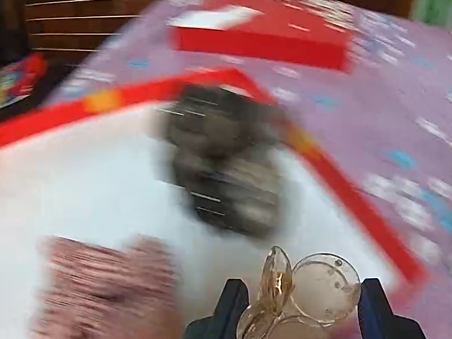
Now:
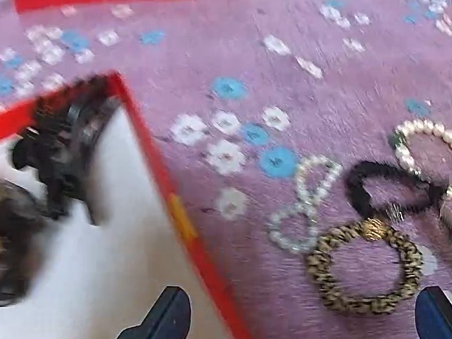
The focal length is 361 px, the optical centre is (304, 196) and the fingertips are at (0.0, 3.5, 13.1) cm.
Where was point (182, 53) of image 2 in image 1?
[353, 120]
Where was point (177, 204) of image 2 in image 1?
[392, 243]
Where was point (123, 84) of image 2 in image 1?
[314, 139]
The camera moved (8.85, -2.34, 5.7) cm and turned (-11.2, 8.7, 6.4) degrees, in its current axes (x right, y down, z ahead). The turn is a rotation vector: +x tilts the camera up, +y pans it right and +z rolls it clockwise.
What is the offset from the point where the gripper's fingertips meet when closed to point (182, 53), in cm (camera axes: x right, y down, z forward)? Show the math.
In image 1: (353, 120)
Lens distortion: too large to triangulate
Depth by eye ≈ 27.3 cm
Right of the camera ≈ -10.2 cm
Down from the camera ≈ -12.0 cm
Offset = (right, down, depth) - fingertips = (-10.2, -12.0, 27.3) - (0.0, 3.5, 13.1) = (-10.2, -15.5, 14.2) cm
Would closing now pinch that exact spot? no
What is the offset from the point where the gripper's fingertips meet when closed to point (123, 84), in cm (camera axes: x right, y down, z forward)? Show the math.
In image 1: (314, 139)
Lens distortion: too large to triangulate
Depth by eye ≈ 20.3 cm
Right of the camera ≈ -11.7 cm
Down from the camera ≈ -7.2 cm
Offset = (right, down, depth) - fingertips = (-11.7, -7.2, 20.3) - (0.0, 3.5, 13.1) = (-11.7, -10.7, 7.2) cm
Would closing now pinch that exact spot? no
